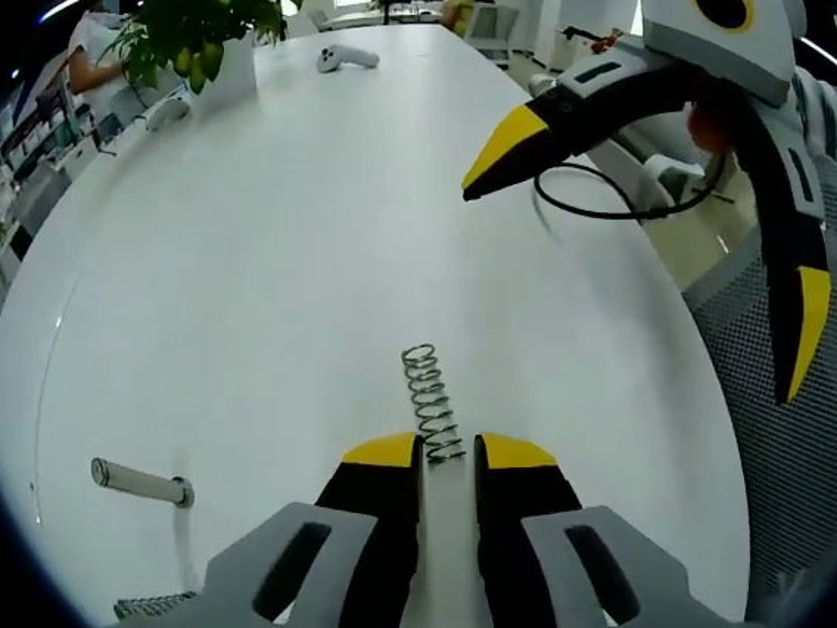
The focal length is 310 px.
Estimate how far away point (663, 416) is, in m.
0.130
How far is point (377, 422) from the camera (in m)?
0.124
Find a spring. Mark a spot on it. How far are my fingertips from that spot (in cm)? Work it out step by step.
Where the fingertips would meet: pixel (463, 438), depth: about 11.6 cm
Spring: pixel (431, 401), depth: about 13.2 cm
Forward = object depth - fingertip depth = 13.2 - 11.6 = 1.6 cm
Right of the fingertips: about -1.4 cm
Down from the fingertips: about -1.0 cm
Straight-line distance = sqrt(forward^2 + right^2 + down^2) = sqrt(1.6^2 + (-1.4)^2 + (-1.0)^2) = 2.3 cm
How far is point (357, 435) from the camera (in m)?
0.119
